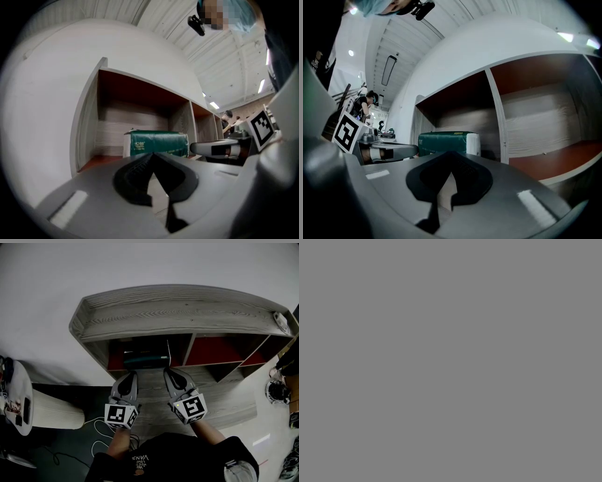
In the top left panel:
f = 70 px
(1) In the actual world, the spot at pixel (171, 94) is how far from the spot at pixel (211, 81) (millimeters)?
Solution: 2489 mm.
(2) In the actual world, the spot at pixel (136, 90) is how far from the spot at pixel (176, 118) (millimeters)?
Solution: 203 mm.
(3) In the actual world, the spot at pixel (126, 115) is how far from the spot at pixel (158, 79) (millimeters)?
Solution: 302 mm.
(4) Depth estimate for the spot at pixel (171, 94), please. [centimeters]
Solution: 22.0 cm.
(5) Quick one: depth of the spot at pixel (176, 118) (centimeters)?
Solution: 29.8 cm.
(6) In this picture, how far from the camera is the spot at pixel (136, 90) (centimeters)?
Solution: 20.2 cm.
